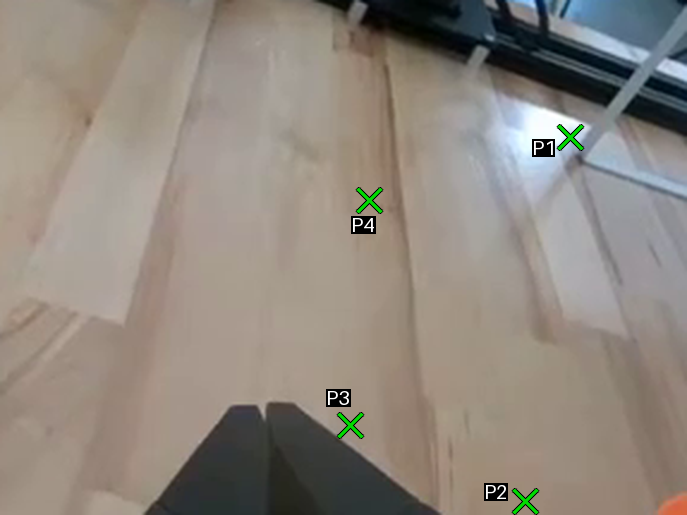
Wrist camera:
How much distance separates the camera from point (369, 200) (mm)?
about 459 millimeters
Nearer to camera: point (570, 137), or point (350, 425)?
point (350, 425)
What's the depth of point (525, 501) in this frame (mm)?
about 338 millimeters
